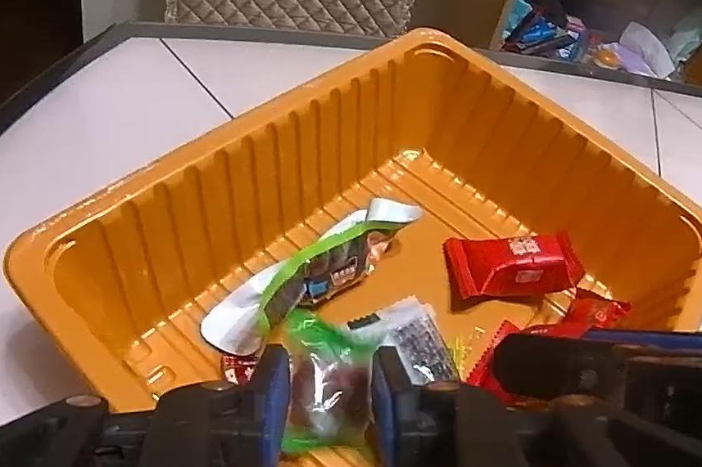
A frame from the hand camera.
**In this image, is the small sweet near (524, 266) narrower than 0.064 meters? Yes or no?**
Yes

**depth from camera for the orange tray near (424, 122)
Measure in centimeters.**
Its depth is about 36.5 centimeters.

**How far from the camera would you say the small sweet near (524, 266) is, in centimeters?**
28.9 centimeters or so.

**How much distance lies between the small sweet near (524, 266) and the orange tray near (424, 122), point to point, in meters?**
The distance is about 0.117 meters.

